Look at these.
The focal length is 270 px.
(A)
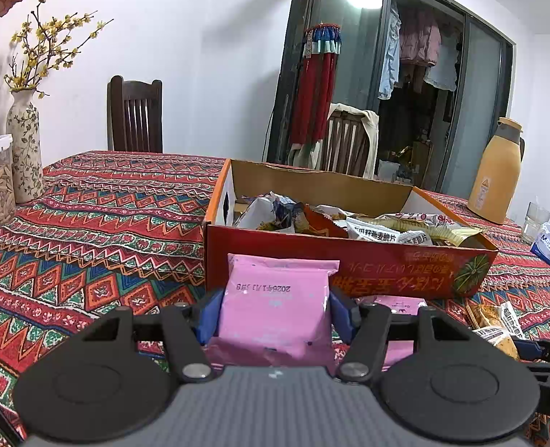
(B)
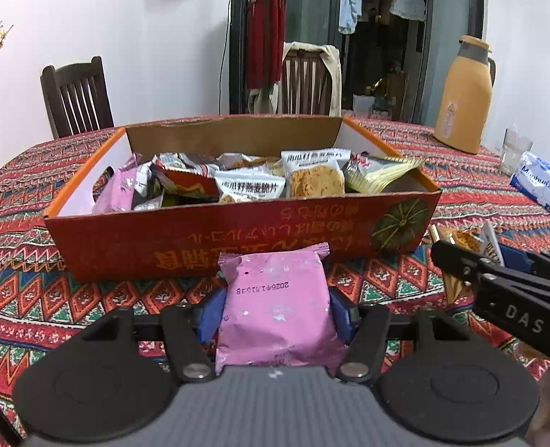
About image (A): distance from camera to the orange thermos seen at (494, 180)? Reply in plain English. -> Looking through the camera, the orange thermos seen at (494, 180) is about 57.6 cm away.
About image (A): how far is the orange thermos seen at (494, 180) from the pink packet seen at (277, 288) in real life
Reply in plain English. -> The real-world distance between the pink packet seen at (277, 288) and the orange thermos seen at (494, 180) is approximately 77.8 cm.
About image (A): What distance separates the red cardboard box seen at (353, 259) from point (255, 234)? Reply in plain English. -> The Euclidean distance from the red cardboard box seen at (353, 259) to point (255, 234) measures 8.4 cm.
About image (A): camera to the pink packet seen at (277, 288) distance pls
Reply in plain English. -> The distance between the lens and the pink packet seen at (277, 288) is 14.0 cm.
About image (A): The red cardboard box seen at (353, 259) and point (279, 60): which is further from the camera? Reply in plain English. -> Between the red cardboard box seen at (353, 259) and point (279, 60), the greater distance from the camera belongs to point (279, 60).
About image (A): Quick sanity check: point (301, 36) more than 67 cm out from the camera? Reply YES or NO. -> YES
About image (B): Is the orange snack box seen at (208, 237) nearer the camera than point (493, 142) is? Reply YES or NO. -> YES
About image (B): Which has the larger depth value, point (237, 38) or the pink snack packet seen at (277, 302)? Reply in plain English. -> Depth comparison of point (237, 38) and the pink snack packet seen at (277, 302): the farther is point (237, 38).
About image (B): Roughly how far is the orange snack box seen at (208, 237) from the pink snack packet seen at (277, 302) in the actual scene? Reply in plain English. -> The Euclidean distance from the orange snack box seen at (208, 237) to the pink snack packet seen at (277, 302) measures 7.3 cm.
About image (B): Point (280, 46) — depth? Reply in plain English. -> The distance between the lens and point (280, 46) is 125.8 cm.
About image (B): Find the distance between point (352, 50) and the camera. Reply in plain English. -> Relative to the camera, point (352, 50) sits at a depth of 287.8 cm.
